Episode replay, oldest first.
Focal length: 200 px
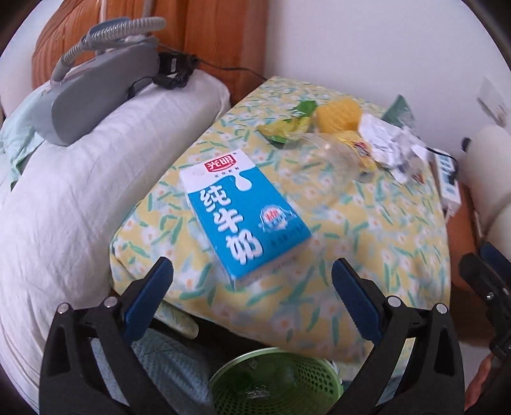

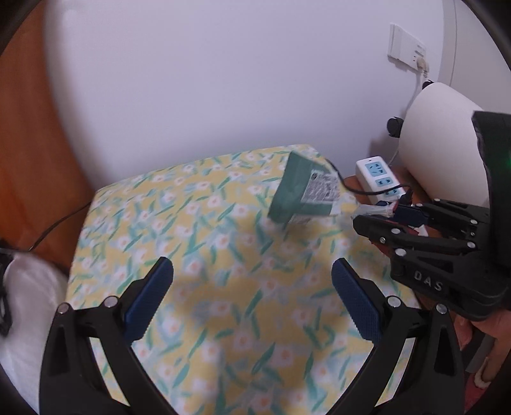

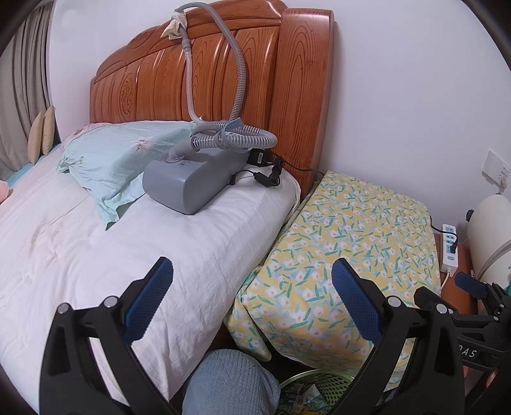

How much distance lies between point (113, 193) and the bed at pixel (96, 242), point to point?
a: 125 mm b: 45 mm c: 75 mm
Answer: a
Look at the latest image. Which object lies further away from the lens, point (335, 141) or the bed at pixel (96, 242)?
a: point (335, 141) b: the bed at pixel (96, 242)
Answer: a
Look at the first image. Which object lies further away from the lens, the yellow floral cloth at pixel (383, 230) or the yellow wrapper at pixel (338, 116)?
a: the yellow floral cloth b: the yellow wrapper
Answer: b
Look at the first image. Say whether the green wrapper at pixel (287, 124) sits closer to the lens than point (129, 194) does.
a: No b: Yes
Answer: a
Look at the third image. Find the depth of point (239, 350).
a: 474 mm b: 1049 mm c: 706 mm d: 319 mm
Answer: d
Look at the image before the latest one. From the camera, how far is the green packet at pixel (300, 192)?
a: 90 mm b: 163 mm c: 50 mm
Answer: b
